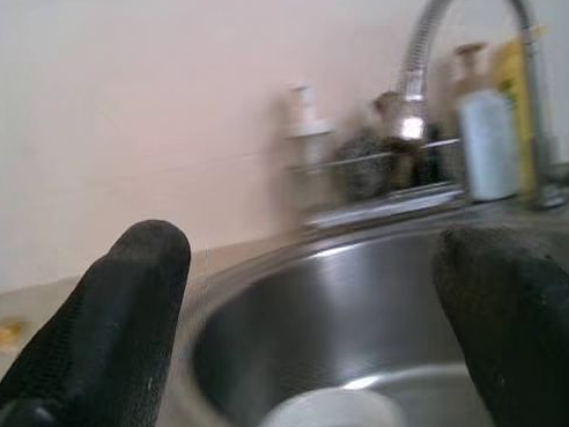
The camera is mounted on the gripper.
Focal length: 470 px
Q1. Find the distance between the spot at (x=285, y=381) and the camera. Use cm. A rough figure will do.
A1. It's about 46 centimetres away.

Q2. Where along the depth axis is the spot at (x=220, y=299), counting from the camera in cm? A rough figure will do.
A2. Maybe 44 centimetres.

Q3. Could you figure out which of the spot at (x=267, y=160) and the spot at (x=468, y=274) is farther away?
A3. The spot at (x=267, y=160) is farther.

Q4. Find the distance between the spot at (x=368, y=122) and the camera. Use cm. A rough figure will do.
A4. Roughly 61 centimetres from the viewpoint.

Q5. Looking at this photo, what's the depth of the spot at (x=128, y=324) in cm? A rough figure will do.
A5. Maybe 7 centimetres.

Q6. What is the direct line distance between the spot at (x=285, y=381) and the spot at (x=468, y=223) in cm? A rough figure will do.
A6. ~26 centimetres

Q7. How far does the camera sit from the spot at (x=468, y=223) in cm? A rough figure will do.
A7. Depth: 53 centimetres.

